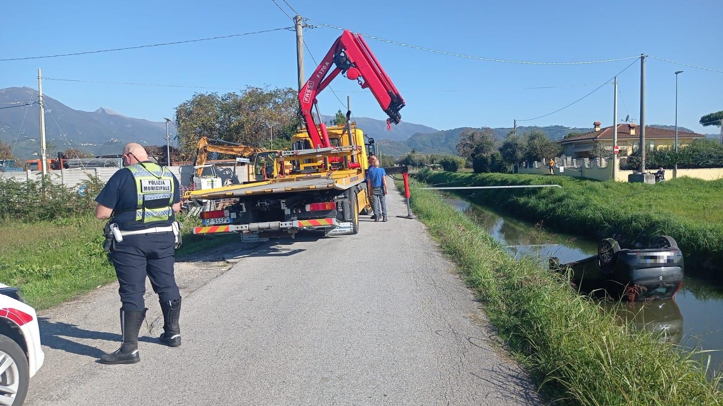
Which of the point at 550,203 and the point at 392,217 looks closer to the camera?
the point at 392,217

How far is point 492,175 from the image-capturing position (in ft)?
126

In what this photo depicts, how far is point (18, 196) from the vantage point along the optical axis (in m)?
16.2

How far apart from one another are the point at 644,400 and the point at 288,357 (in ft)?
8.73

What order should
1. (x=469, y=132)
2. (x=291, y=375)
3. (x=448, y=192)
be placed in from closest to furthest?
(x=291, y=375), (x=448, y=192), (x=469, y=132)

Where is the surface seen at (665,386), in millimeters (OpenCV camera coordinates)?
(1997, 1210, 3395)

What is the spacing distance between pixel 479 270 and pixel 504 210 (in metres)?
20.8

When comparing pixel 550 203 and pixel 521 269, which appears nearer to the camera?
pixel 521 269

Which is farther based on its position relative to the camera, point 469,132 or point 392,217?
point 469,132

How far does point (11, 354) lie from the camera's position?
10.9 ft

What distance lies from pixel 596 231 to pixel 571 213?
2.83 metres

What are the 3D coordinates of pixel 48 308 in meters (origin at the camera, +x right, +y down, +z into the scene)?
(-3.71, 1.25, 6.12)

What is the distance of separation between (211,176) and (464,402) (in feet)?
50.4

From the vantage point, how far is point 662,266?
25.7 feet

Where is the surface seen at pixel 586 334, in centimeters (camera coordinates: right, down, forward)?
(185, 109, 426)

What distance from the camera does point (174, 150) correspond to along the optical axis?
3306cm

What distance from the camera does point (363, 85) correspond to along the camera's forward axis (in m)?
13.1

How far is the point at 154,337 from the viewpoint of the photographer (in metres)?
4.95

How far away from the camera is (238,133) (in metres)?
27.1

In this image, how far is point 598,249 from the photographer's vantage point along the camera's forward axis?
29.5ft

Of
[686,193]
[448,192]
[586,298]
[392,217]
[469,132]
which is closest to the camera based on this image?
[586,298]

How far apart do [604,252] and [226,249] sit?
7048 millimetres

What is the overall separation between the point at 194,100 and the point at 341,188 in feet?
76.1
